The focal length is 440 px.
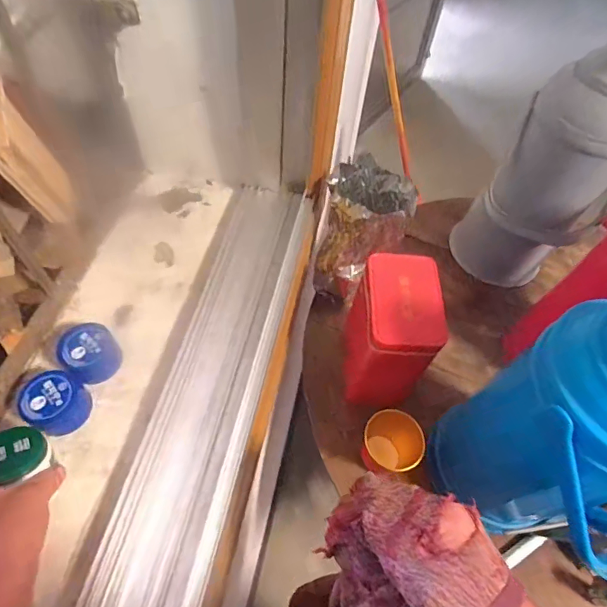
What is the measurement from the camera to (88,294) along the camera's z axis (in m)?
0.596

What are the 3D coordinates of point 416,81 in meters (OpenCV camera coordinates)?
(0.580, -1.139, 2.270)

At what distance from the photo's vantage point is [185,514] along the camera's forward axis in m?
0.428

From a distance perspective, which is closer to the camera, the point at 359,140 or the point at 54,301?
the point at 54,301

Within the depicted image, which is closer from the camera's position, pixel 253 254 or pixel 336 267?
pixel 253 254

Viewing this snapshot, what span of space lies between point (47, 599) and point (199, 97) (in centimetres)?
59.4

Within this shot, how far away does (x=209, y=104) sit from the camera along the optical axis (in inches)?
23.76

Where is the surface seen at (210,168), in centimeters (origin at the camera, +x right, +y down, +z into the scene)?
(-14.6, -21.1, 69.1)

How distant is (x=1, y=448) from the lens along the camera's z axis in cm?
42.1

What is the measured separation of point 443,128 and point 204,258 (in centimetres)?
210.8

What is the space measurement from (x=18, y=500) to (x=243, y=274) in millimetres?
335

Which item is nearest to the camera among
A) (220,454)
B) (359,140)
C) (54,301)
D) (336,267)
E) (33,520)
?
(33,520)

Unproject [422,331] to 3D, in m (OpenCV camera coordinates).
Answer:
(0.146, 0.034, 0.543)

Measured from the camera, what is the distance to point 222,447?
462 millimetres

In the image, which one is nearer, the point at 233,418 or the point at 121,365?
the point at 233,418

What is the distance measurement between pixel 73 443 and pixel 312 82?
0.496 m

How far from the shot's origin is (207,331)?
0.538m

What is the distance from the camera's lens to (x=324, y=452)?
2.128 feet

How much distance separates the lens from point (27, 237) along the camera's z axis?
1.824 feet

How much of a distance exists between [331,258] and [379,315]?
0.652ft

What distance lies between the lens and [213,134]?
2.103ft

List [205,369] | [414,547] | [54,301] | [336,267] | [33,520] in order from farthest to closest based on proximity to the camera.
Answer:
[336,267], [54,301], [205,369], [33,520], [414,547]

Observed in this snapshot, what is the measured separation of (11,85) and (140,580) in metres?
0.503
